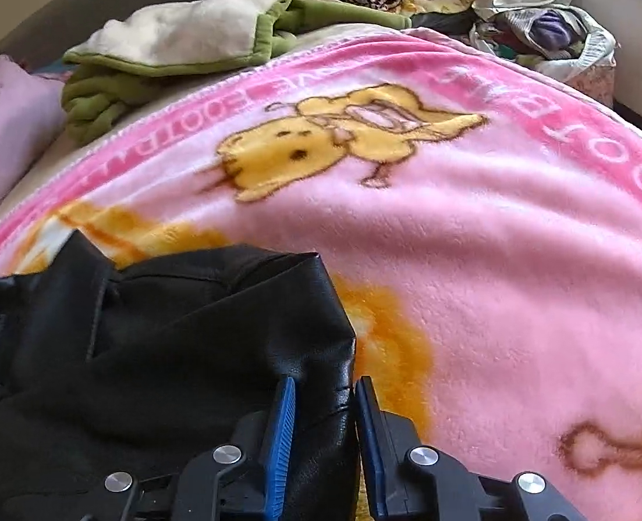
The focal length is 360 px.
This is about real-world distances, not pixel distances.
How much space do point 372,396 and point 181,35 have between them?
0.721 meters

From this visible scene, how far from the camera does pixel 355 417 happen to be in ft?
0.306

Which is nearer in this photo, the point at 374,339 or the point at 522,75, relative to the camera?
the point at 374,339

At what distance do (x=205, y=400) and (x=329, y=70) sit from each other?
414mm

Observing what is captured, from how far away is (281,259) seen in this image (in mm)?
143

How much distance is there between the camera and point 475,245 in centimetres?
15.6

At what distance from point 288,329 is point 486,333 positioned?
7.7cm

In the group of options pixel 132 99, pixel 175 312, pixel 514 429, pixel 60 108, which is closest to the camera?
pixel 514 429

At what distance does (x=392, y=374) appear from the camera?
0.128m

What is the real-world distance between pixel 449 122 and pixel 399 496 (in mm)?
263

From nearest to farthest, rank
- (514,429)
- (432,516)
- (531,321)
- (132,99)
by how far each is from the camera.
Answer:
(432,516) → (514,429) → (531,321) → (132,99)

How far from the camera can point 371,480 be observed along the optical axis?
0.067m

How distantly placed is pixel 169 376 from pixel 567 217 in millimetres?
202

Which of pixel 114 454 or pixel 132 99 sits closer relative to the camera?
pixel 114 454

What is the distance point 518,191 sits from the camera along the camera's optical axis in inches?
6.93

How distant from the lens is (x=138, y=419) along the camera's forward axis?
0.377 feet

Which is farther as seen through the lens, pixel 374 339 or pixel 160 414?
pixel 374 339

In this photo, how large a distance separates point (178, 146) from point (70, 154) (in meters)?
0.449

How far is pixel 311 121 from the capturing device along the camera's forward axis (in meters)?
0.299

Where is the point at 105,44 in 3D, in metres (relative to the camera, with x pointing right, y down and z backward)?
(-0.424, -0.445, -0.521)

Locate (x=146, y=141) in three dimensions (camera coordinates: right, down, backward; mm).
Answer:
(-209, -148, -381)

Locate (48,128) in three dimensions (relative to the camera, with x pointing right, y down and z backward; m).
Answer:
(-0.767, -0.400, -0.746)

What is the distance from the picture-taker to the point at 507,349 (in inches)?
4.75
